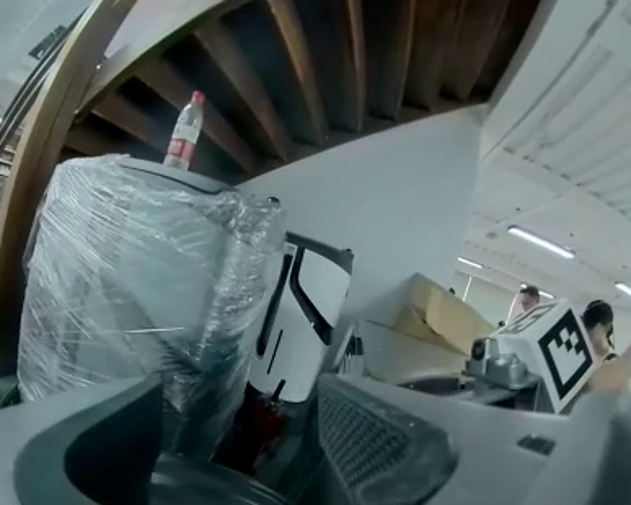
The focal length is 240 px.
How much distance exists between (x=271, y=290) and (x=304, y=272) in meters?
0.51

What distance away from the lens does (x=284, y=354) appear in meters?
1.16

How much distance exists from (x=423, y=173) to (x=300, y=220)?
91.1cm

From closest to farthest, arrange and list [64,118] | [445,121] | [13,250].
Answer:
[13,250]
[64,118]
[445,121]

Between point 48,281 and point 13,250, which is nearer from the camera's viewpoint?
point 48,281

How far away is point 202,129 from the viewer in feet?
3.65

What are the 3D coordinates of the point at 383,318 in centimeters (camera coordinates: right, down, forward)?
(47.6, 44.2, 169.6)

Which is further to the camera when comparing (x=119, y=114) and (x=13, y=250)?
(x=119, y=114)

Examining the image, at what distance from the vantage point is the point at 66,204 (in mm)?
368

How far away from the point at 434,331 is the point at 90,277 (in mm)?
1189

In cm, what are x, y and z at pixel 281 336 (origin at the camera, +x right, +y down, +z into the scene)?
(-15.5, 41.4, 116.8)

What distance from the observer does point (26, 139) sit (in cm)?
45.6

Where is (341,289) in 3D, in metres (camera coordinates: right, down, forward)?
(0.138, 0.188, 1.300)

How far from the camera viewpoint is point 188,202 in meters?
0.40

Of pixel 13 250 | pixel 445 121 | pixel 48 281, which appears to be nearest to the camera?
pixel 48 281

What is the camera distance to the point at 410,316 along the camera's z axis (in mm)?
1298

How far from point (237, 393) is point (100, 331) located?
43.5 cm

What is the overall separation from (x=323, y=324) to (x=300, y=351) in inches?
6.76

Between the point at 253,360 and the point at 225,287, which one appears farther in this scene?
the point at 253,360

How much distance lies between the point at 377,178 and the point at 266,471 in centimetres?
177.5

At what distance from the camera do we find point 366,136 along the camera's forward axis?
67.30 inches

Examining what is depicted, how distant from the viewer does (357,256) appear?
1.72 m

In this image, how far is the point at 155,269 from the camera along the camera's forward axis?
386mm
